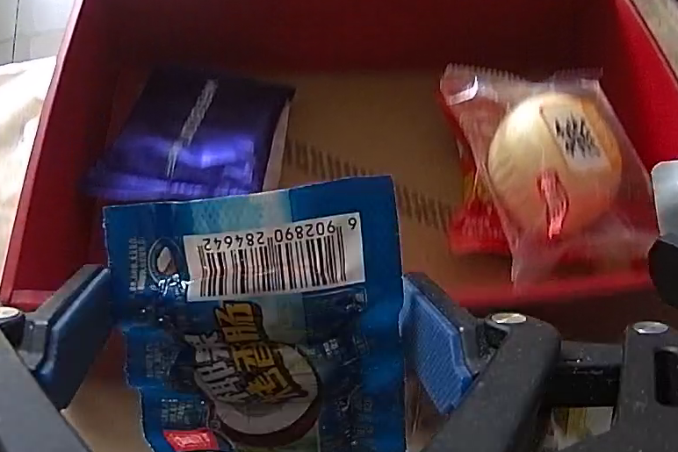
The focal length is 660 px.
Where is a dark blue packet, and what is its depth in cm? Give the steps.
Pixel: (256, 307)
Edge pixels: (127, 356), (398, 324)
Size in pixels = √((398 - 127)² + (356 - 324)²) = 273 px
True size ≈ 5.9 cm
Depth = focal length × true size / size in pixels = 660 × 5.9 / 273 = 14.3 cm
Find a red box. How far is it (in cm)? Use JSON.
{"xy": [304, 25], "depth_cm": 33.1}
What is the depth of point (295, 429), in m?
0.130
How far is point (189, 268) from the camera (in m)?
0.140
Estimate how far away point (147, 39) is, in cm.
33.4
